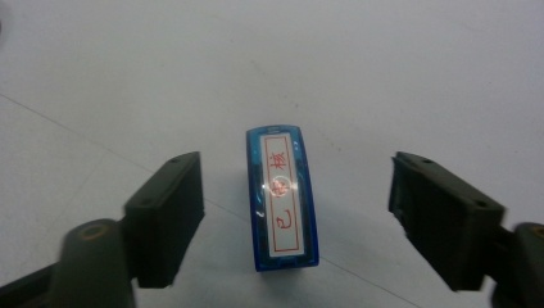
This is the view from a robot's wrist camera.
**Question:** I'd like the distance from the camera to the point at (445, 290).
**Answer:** Somewhere near 12.8 cm.

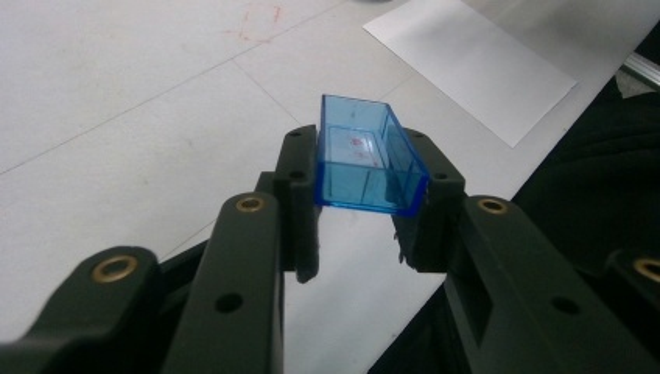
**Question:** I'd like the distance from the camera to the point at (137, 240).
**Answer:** Somewhere near 16.7 cm.

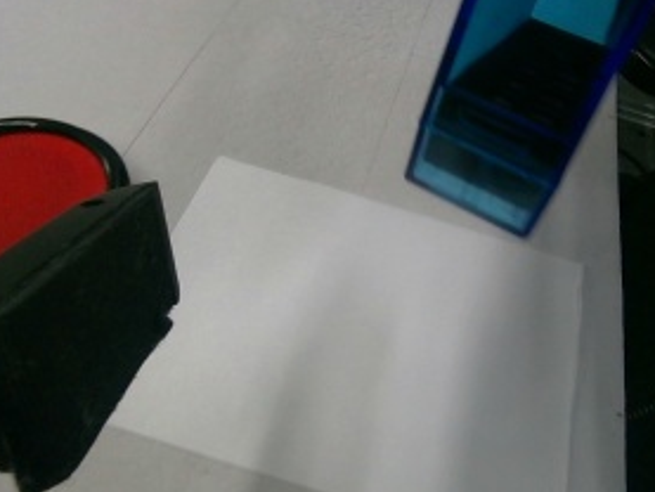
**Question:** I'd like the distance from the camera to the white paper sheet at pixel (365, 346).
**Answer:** Somewhere near 16.8 cm.

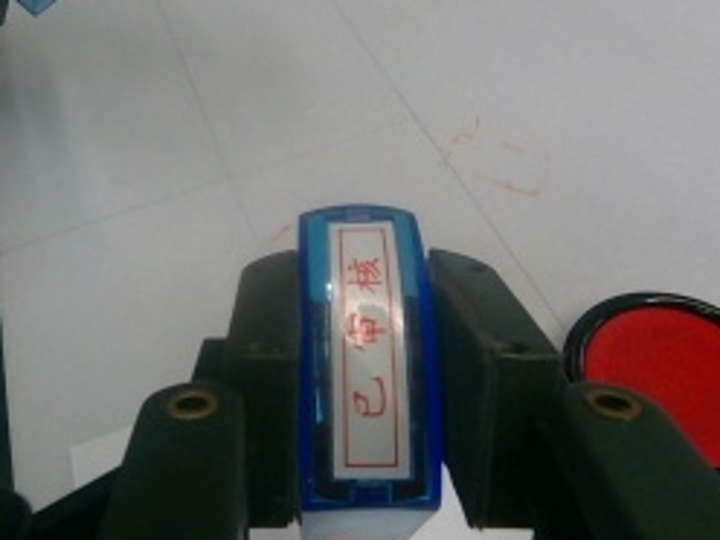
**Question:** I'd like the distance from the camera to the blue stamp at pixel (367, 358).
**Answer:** Somewhere near 8.6 cm.

